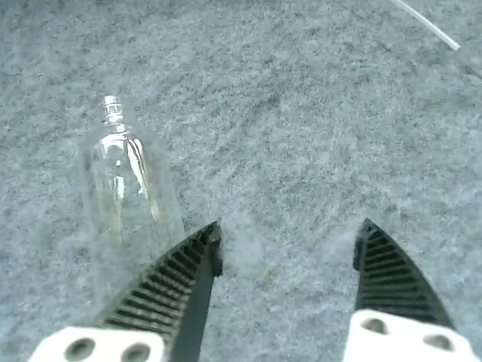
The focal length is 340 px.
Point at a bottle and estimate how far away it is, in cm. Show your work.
Position in the image: (131, 205)
Edge pixels: (84, 203), (175, 193)
Size in the image = √((175 - 84)² + (203 - 193)²) = 92 px
Physical size ≈ 4.9 cm
Depth = focal length · physical size / size in the image = 340 · 4.9 / 92 = 18.1 cm
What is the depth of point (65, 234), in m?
0.178
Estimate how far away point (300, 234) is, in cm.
17.4
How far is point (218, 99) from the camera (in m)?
0.199
